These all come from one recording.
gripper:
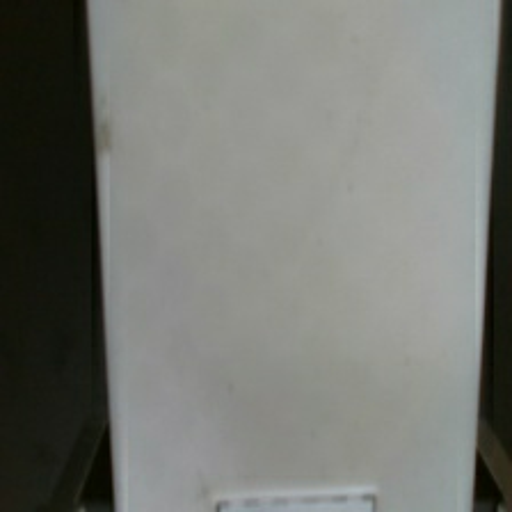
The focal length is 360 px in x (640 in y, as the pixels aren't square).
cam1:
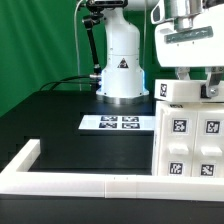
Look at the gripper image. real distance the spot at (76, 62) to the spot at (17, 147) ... 1.8 inches
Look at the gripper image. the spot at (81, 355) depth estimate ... 8.7 inches
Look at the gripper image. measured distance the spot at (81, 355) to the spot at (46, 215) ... 2.0 inches
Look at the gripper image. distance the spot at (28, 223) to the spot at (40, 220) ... 0.3 inches
